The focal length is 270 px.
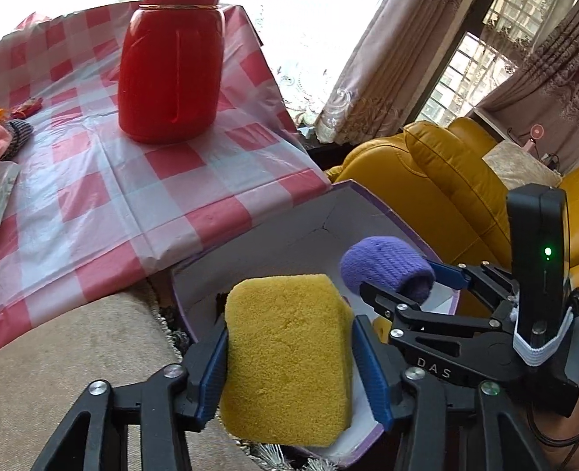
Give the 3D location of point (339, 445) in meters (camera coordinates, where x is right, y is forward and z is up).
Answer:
(0.049, 0.205, -0.207)

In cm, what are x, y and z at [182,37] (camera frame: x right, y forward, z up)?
(-10.1, 19.0, 18.9)

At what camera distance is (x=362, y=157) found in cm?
68.8

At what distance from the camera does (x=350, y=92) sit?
110.8 centimetres

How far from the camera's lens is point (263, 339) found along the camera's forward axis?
0.09 meters

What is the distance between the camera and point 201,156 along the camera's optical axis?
29.1 centimetres

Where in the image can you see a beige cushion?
[56, 368]

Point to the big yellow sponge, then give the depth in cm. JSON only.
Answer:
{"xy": [286, 359], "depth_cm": 9.0}

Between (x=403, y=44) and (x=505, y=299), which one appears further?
(x=403, y=44)

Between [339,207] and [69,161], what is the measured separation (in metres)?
0.40

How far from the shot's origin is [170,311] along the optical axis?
20.9cm

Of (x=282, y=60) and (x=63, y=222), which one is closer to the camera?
(x=63, y=222)

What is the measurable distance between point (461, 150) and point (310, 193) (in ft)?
1.43

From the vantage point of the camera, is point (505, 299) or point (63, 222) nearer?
point (505, 299)

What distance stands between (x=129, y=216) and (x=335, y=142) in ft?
4.26

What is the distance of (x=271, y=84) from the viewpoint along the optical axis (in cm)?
35.3

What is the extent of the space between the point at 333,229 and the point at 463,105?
177.3 centimetres

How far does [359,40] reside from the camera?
36.69 inches

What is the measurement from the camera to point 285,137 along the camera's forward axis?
1.196 feet
